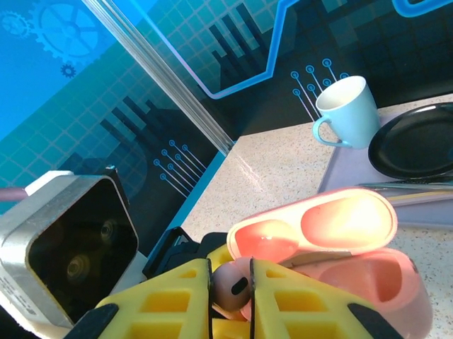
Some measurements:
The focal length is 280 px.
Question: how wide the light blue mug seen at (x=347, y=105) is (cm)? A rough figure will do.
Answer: 10

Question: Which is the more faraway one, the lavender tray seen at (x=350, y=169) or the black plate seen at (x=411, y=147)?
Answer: lavender tray

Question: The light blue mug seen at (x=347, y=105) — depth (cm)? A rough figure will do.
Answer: 42

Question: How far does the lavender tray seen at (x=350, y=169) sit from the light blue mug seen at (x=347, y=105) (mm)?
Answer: 110

